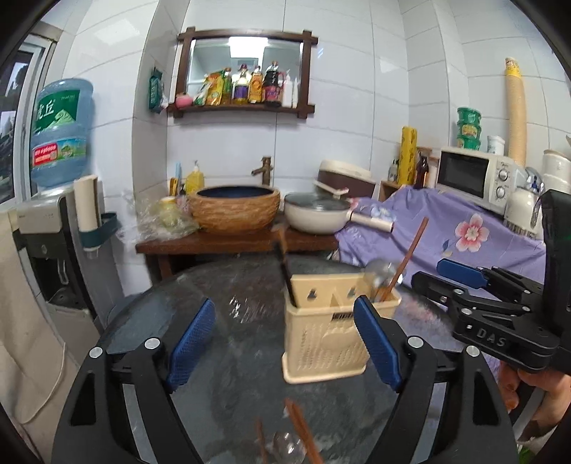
the spot at (227, 371) depth: 30 centimetres
depth reading for the spot at (361, 63): 96 centimetres
sensor-to-spot at (182, 185) distance: 102 centimetres
estimated depth of the spot at (168, 288): 48 centimetres
camera-to-spot at (185, 293) distance: 48 centimetres
